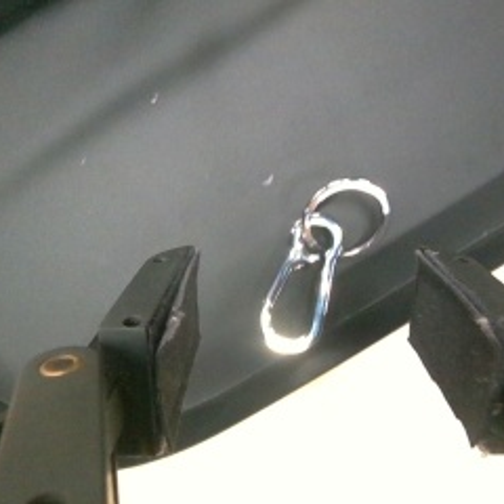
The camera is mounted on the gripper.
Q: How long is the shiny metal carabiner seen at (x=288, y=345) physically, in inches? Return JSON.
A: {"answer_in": 1.9}
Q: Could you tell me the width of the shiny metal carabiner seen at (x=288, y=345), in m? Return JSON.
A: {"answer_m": 0.019}
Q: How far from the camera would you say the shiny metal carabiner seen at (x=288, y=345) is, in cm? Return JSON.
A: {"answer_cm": 16.2}
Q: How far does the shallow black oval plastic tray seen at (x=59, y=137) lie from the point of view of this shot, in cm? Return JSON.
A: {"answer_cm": 15.8}
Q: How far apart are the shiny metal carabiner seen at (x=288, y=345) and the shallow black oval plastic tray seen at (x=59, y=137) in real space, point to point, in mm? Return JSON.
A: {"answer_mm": 108}
